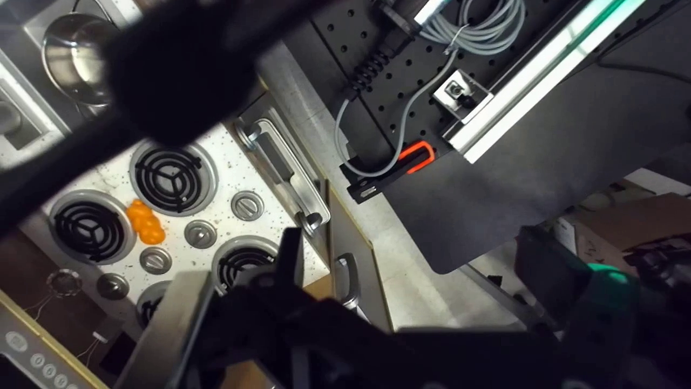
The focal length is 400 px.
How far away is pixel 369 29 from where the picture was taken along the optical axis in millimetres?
418

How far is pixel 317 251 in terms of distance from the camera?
0.674 meters

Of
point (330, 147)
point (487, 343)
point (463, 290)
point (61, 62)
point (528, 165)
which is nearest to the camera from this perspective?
point (487, 343)

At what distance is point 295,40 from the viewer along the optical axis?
1.429 feet

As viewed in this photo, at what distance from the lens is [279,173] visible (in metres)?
0.713

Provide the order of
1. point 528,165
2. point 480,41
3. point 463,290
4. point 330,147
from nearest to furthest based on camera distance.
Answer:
1. point 480,41
2. point 528,165
3. point 330,147
4. point 463,290

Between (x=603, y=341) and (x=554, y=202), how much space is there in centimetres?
47.4

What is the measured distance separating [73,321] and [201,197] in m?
0.293

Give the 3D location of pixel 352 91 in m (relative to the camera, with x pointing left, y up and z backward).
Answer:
(-0.009, 0.110, -0.418)

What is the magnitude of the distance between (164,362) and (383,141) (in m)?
0.410

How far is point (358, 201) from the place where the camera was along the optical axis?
45.1 cm

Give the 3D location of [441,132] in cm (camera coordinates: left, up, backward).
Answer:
(-11.1, 7.3, -45.6)

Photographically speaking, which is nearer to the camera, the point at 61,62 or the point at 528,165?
the point at 528,165

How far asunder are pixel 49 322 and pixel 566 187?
766 millimetres

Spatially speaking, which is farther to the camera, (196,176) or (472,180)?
(196,176)

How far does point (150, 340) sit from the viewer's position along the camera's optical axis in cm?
8.9

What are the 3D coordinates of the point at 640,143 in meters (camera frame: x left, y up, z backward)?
(-0.357, 0.063, -0.479)

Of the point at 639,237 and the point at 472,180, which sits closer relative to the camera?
the point at 472,180

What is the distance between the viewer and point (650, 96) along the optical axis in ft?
1.505

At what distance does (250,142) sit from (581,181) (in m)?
0.479

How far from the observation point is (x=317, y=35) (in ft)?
1.414

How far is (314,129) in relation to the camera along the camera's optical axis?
3.840 feet

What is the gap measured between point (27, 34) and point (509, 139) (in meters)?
0.664
